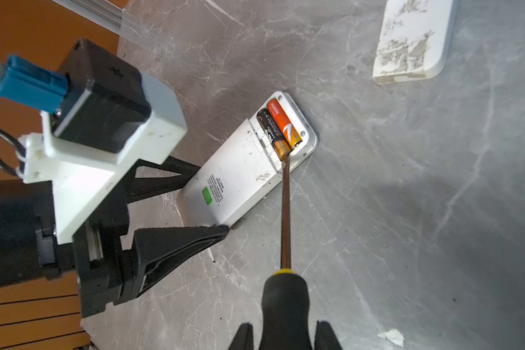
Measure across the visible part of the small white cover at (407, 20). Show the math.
Physical size ≈ 3.9 cm
Opposite edges: (383, 16), (452, 30)
Size in the image = √((452 - 383)² + (30 - 16)²) = 70 px
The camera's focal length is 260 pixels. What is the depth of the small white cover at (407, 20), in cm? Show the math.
Distance = focal length × physical size / size in the image = 260 × 3.9 / 70 = 14.5 cm
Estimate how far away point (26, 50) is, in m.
0.535
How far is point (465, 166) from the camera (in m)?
0.127
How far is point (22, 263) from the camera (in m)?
0.141
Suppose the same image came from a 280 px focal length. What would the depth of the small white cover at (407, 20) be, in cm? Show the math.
Distance = focal length × physical size / size in the image = 280 × 3.9 / 70 = 15.6 cm
